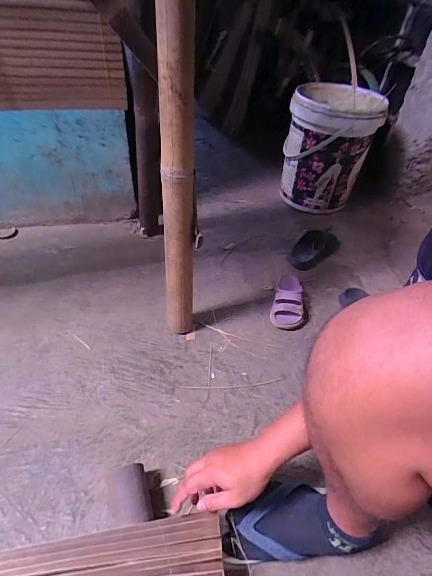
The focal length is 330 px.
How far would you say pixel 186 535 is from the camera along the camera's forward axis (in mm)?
487

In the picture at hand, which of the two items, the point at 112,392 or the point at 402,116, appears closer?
the point at 112,392

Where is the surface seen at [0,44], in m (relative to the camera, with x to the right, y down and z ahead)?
(-0.267, -0.301, 0.411)

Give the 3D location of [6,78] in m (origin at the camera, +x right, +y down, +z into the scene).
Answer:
(-0.290, -0.290, 0.461)

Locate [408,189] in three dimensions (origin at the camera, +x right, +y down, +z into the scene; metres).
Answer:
(0.751, -0.385, 1.298)

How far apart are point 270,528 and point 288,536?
1.10 inches

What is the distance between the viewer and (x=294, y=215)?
1.251m

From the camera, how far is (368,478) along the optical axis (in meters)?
0.257

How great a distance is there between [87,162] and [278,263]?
0.640 m

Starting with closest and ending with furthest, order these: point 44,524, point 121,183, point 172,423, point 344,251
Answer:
1. point 44,524
2. point 172,423
3. point 121,183
4. point 344,251

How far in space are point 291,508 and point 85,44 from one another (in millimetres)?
734

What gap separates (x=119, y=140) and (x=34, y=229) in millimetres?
392

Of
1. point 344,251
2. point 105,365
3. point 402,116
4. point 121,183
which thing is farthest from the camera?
point 402,116

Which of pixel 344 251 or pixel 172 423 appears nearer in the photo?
pixel 172 423

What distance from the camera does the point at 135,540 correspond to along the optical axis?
1.571 ft

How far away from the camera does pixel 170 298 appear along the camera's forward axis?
29.51 inches

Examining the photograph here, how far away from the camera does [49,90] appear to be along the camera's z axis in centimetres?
49.5

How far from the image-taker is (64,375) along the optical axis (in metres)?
0.729

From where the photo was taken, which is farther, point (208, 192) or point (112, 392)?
point (208, 192)

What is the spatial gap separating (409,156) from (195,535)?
134.7 centimetres

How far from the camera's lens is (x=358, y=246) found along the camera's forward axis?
3.786 ft

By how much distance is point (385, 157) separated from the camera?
148.4cm

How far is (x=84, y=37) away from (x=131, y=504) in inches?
26.11
